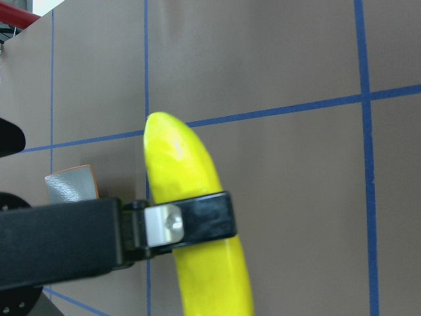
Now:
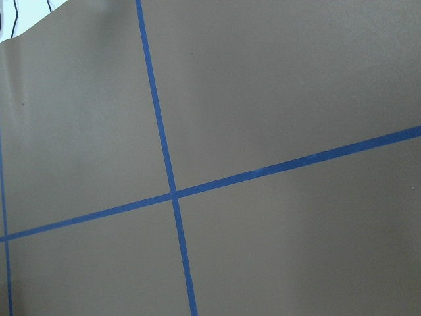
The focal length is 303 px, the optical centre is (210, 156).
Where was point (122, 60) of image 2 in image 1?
out of view
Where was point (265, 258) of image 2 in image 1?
out of view
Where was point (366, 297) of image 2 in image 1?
out of view
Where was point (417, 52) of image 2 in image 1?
out of view
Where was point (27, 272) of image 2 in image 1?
hidden
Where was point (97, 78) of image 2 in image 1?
out of view
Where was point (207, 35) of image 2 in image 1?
out of view
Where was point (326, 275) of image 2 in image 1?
out of view
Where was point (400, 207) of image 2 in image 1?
out of view
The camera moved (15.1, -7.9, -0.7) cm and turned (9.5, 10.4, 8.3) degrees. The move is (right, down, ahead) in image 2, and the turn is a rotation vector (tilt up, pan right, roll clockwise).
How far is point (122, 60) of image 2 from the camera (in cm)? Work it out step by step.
In image 1: out of view, so can't triangulate
Depth by eye ≈ 48.5 cm
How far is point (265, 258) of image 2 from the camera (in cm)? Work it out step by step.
In image 1: out of view, so can't triangulate
Depth by eye ≈ 35.7 cm
